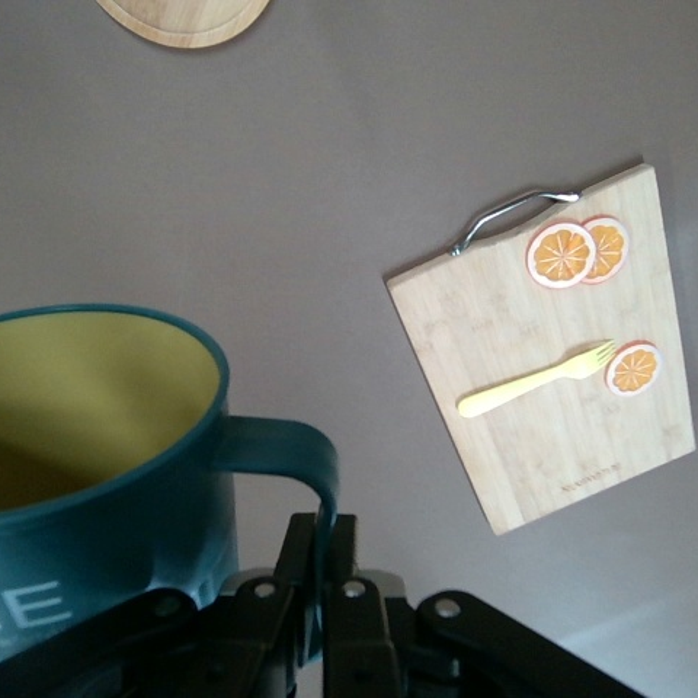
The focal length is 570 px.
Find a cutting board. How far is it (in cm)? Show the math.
Pixel: (480, 323)
Edges: (438, 407), (674, 304)
Size in the image = sqrt((674 - 438)^2 + (407 - 304)^2) = 257 px
Physical size: about 23.9 cm
Depth = focal length * physical size / size in the image = 570 * 23.9 / 257 = 53.0 cm
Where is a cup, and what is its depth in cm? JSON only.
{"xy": [67, 447], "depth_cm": 16.6}
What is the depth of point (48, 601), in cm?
10.0
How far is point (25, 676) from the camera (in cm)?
9.1
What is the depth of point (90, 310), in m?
0.15
